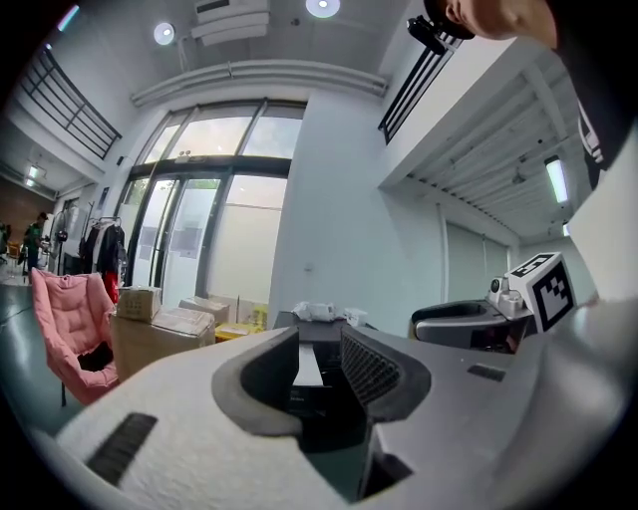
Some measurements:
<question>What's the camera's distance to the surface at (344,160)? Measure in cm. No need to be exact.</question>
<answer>185cm</answer>
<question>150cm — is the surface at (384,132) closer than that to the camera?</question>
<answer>no</answer>
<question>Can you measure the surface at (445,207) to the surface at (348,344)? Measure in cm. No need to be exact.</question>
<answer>306cm</answer>
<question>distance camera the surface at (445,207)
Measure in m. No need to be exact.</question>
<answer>2.07m</answer>
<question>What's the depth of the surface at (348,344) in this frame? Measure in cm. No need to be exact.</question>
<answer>9cm</answer>
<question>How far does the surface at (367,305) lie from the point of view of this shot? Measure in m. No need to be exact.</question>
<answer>1.61m</answer>
